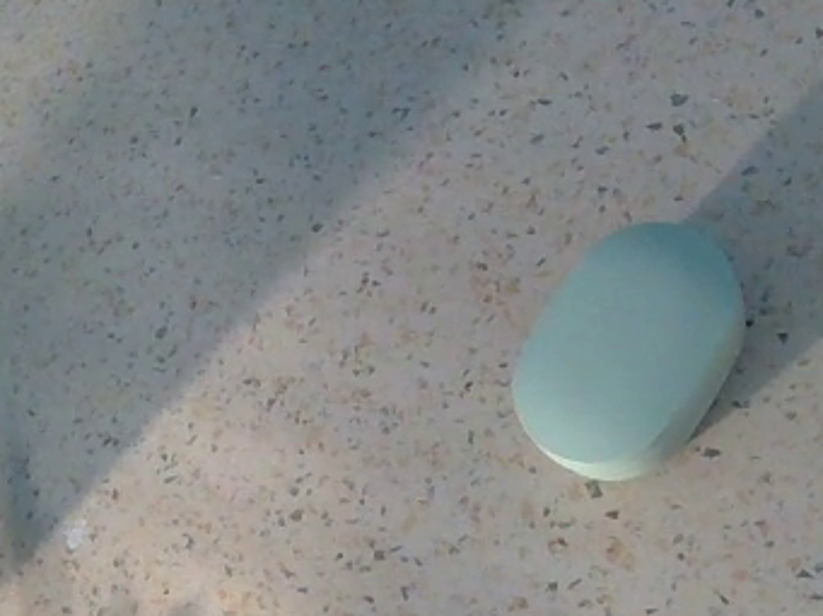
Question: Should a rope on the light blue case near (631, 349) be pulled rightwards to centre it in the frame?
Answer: No.

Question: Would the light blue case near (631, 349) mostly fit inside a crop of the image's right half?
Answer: Yes.

